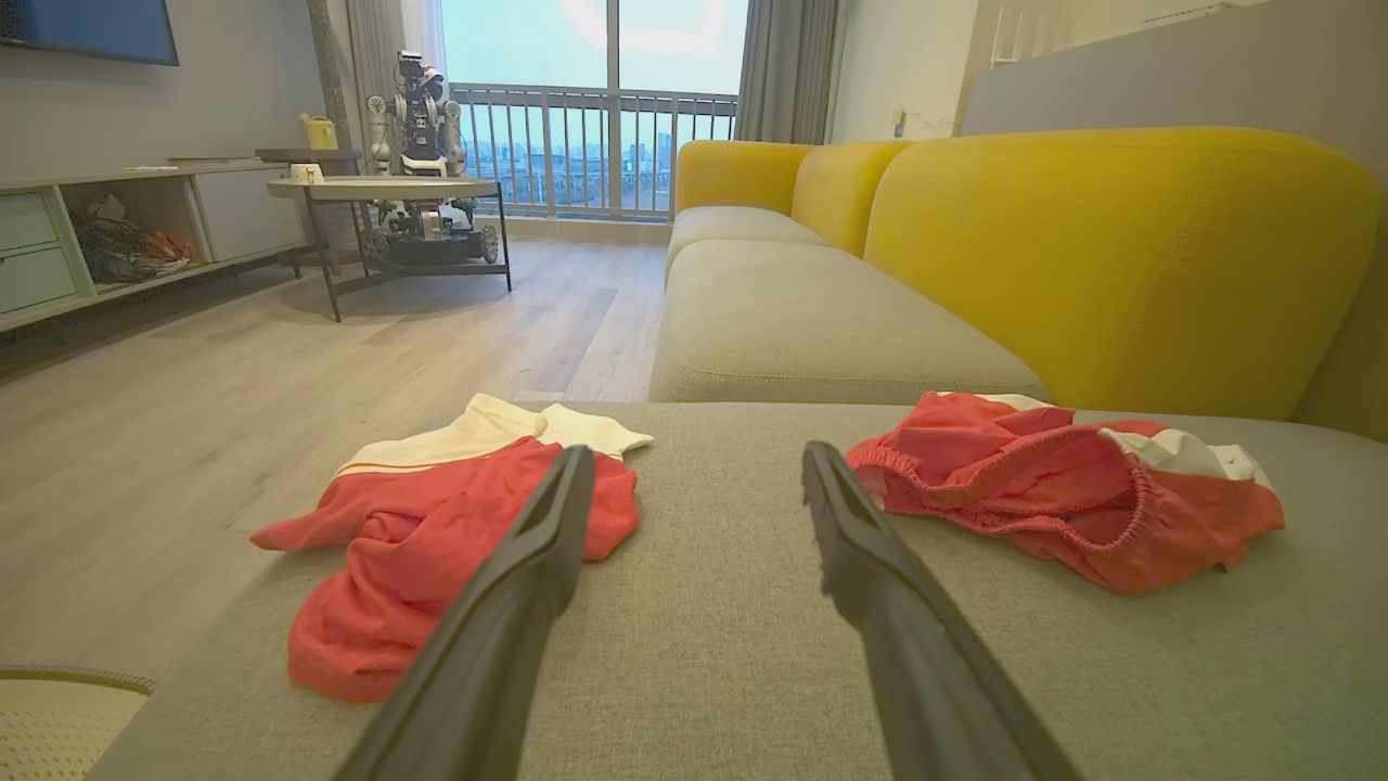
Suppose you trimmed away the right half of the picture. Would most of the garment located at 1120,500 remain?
No.

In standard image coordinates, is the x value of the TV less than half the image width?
Yes.

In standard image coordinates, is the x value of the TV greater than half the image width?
No.

